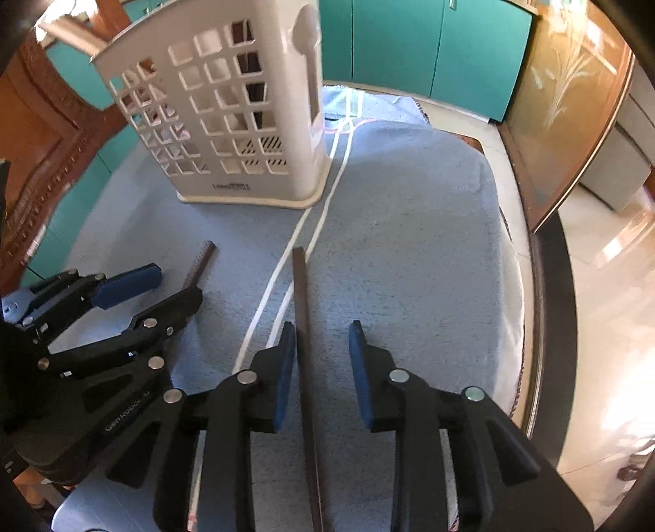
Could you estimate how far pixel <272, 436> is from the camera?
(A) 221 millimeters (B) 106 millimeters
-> (B) 106 millimeters
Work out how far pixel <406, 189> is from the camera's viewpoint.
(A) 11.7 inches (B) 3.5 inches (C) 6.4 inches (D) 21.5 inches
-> (C) 6.4 inches
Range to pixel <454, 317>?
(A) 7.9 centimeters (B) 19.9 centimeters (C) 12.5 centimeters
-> (C) 12.5 centimeters
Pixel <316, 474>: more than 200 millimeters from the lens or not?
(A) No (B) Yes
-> (A) No
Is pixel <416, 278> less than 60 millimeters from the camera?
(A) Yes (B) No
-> (B) No
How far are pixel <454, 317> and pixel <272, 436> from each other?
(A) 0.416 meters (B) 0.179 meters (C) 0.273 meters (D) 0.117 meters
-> (D) 0.117 meters
